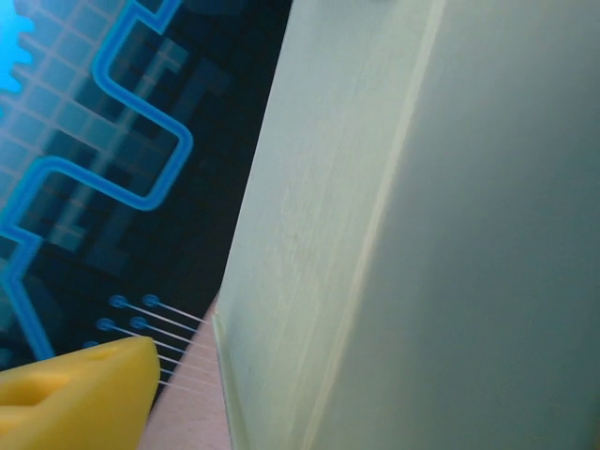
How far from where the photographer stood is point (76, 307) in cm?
49.4

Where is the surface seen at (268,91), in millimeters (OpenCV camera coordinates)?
(-47, -198, 543)

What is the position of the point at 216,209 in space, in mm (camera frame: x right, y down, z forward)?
(-125, -22, 543)

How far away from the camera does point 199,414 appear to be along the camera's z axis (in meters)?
0.428

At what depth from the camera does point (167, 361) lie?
0.553m

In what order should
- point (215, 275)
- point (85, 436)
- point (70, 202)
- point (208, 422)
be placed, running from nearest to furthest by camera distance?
point (85, 436) < point (208, 422) < point (70, 202) < point (215, 275)

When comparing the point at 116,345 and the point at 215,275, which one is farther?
the point at 215,275

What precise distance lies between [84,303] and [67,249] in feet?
0.256

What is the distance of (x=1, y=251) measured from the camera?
0.452 metres

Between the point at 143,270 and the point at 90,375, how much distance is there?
1.593 ft

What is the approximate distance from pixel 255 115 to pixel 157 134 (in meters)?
0.141

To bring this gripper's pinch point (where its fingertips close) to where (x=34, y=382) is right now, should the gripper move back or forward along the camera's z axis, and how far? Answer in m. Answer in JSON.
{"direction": "back", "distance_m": 0.022}

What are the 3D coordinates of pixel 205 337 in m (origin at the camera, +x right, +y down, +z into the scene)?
(-0.136, 0.162, 0.525)

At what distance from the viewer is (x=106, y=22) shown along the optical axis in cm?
45.3

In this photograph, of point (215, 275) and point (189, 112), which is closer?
point (189, 112)

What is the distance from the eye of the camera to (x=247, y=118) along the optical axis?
21.17 inches

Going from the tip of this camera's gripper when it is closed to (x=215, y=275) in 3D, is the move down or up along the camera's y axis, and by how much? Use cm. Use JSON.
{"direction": "down", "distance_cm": 4.3}

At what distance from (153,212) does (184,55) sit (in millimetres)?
218

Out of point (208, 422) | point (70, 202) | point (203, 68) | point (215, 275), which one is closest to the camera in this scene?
point (208, 422)

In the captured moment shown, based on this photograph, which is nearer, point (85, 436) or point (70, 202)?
point (85, 436)

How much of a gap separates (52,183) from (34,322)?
0.187 meters

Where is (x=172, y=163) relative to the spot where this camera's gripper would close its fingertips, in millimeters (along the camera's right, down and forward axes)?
(-180, -119, 416)

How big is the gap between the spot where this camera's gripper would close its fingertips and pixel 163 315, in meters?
0.501

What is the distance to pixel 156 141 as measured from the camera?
497 millimetres

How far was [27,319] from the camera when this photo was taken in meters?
0.474

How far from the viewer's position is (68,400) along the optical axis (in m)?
0.062

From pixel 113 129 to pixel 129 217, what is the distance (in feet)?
0.388
